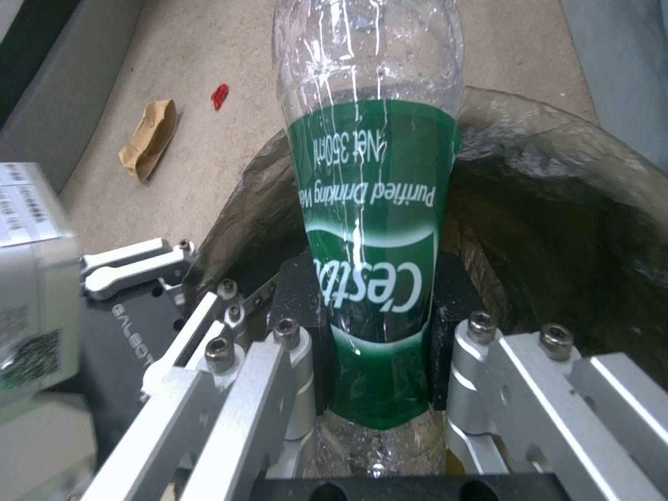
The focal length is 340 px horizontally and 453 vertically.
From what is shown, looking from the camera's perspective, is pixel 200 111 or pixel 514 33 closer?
pixel 514 33

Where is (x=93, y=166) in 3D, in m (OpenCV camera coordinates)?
(-0.759, -0.192, 1.059)

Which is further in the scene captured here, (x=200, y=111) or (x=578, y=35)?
(x=200, y=111)

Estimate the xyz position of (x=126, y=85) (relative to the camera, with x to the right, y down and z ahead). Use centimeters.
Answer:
(-73.0, -43.0, 118.3)

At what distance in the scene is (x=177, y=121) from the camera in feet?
3.280

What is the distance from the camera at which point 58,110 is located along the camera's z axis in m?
0.967

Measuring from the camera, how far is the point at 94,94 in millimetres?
1067

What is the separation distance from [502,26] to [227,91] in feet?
2.342

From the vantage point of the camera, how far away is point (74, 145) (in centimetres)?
101.0

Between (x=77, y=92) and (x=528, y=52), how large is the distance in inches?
48.07

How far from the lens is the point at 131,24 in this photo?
4.026 feet

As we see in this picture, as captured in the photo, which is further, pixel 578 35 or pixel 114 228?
pixel 114 228

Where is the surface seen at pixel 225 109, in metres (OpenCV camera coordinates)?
(-0.304, -0.291, 0.945)

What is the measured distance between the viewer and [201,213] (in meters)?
0.830

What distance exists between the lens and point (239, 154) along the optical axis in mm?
862

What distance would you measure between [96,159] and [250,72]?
0.554m

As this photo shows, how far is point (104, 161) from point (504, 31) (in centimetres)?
114.8

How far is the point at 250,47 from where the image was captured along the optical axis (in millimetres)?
1010

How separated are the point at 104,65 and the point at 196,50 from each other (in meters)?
0.305

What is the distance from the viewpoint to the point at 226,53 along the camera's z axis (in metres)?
1.043

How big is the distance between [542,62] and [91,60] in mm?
1257
